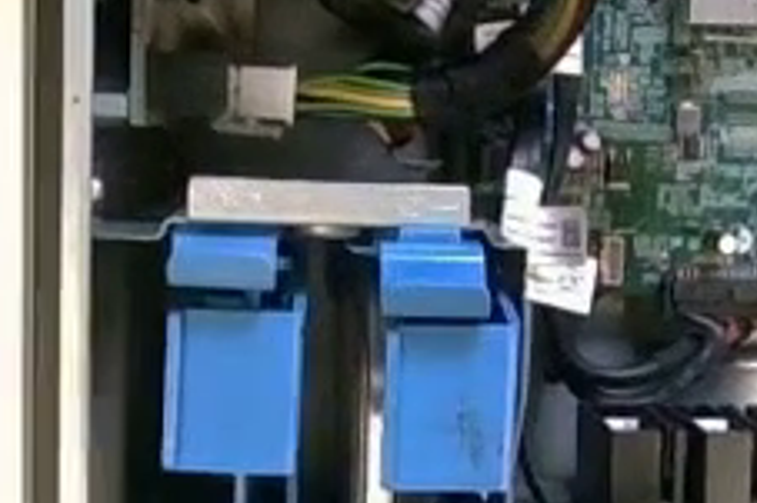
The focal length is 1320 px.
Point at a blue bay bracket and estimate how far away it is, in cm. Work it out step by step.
Location: (448, 318)
Endpoints: (447, 230), (456, 489)
Apparent span = √((456 - 447)² + (489 - 230)²) = 259 px
Physical span ≈ 4.2 cm
Distance = focal length × physical span / apparent span = 1320 × 4.2 / 259 = 21.4 cm
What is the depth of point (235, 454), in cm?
20.9
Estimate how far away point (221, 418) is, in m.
0.21
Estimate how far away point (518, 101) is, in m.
0.30
